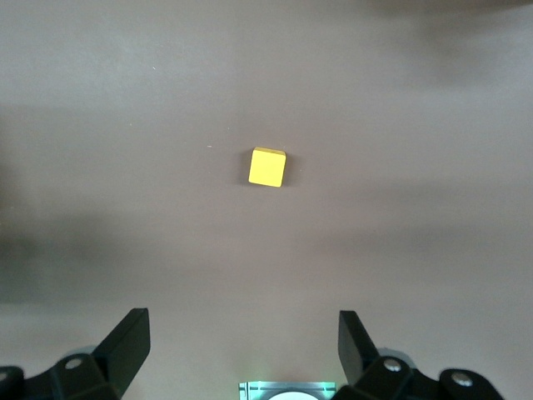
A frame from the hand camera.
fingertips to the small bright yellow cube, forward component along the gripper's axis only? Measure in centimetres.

32

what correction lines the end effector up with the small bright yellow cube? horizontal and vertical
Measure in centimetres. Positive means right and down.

[1, -7]

